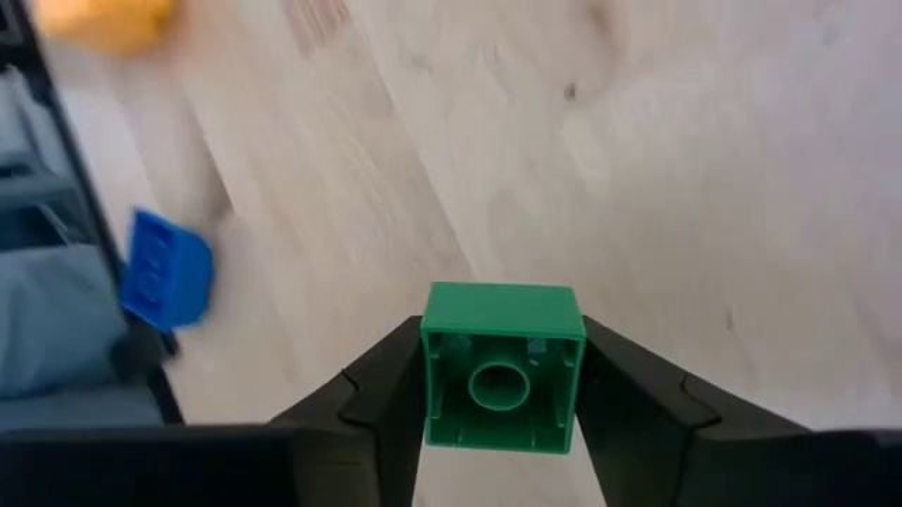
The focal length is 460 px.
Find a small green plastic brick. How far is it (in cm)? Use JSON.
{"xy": [502, 331], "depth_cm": 8.2}
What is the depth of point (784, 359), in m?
0.121
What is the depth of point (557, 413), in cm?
9.4
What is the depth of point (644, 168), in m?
0.132
